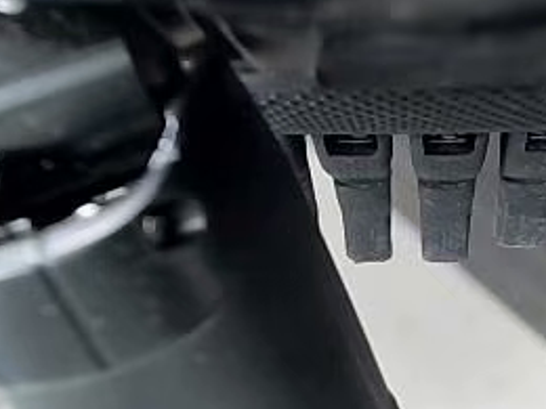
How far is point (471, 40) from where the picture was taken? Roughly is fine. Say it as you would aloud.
fifty-nine millimetres
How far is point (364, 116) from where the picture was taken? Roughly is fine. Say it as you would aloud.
eighty-two millimetres
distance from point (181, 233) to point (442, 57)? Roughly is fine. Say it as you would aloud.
thirty-two millimetres
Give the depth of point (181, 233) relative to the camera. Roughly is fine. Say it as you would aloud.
forty-seven millimetres
